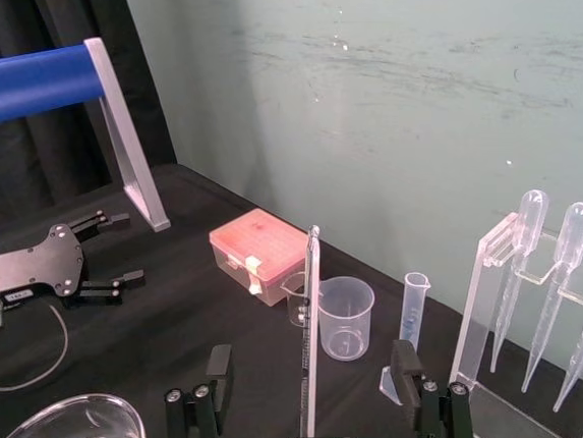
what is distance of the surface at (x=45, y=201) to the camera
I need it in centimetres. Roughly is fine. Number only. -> 109
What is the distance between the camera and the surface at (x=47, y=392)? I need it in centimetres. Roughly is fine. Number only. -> 40
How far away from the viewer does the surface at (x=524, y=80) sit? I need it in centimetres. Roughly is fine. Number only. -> 53
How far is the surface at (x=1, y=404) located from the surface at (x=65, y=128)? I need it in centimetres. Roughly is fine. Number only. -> 79
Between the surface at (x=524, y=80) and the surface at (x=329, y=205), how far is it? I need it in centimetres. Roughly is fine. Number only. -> 52
